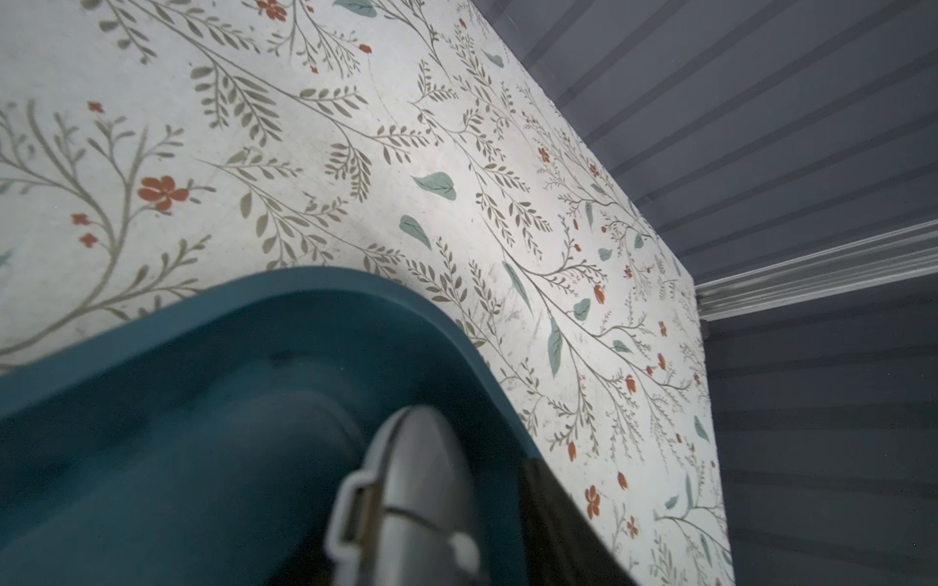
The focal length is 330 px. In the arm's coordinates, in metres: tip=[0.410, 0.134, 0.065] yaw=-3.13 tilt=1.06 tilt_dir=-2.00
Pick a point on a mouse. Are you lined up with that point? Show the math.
Mouse: pixel (405, 497)
Where the gripper would land, going straight down: (375, 467)
Gap right in the image: about -0.022 m, ignoring height (the point only appears right of the landing spot because of the viewpoint)
Gap up in the image: about -0.004 m
Image right, in the arm's axes = (cos(yaw), sin(yaw)) = (cos(-3.13), sin(-3.13)) = (-1.000, -0.012)
Image up, in the arm's axes = (-sin(yaw), cos(yaw)) = (0.012, -1.000)
Move = gap right * image right + gap up * image up = -0.022 * (-1.000, -0.012) + (-0.004) * (0.012, -1.000) = (0.022, 0.004) m
Target = tip + move = (0.410, 0.134) + (0.022, 0.004) = (0.432, 0.138) m
Length of the move = sqrt(0.022^2 + 0.004^2) = 0.022 m
Lined up (within 0.02 m)? 0.022 >= 0.02, so no
